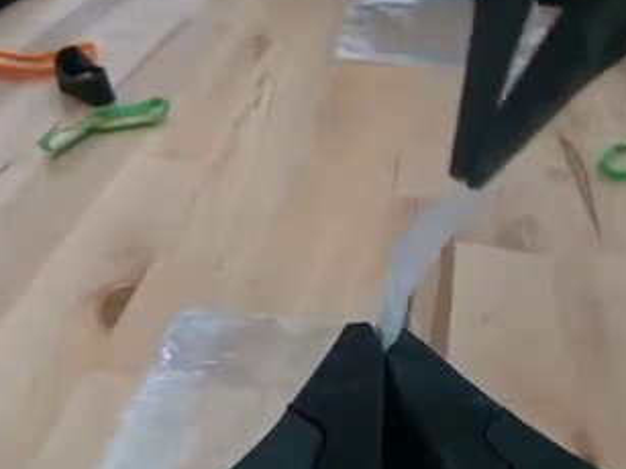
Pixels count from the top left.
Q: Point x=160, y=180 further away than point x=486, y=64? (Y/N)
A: Y.
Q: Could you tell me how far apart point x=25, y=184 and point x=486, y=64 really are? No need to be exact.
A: Just about 10 inches.
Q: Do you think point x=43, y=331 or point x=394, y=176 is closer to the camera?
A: Point x=43, y=331 is in front.
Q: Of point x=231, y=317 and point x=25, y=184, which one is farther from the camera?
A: Point x=25, y=184.
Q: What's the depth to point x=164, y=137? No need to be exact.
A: The depth is 15 inches.
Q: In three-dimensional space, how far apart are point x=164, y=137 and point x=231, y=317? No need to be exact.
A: Around 6 inches.
